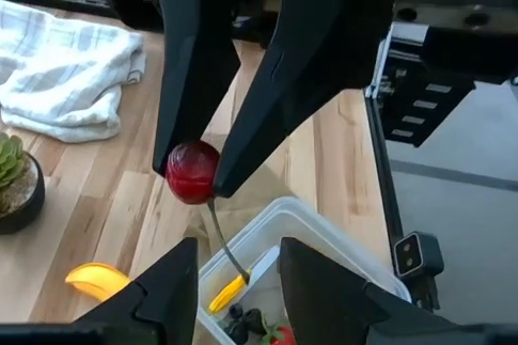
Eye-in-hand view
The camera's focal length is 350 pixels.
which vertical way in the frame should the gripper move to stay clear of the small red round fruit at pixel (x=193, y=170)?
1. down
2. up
1
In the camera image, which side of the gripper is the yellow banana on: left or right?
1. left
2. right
1
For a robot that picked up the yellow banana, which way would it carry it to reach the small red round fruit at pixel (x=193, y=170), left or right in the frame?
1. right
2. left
1
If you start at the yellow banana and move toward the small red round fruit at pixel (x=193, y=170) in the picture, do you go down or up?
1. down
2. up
2
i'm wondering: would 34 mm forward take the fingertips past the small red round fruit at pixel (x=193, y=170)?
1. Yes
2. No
1
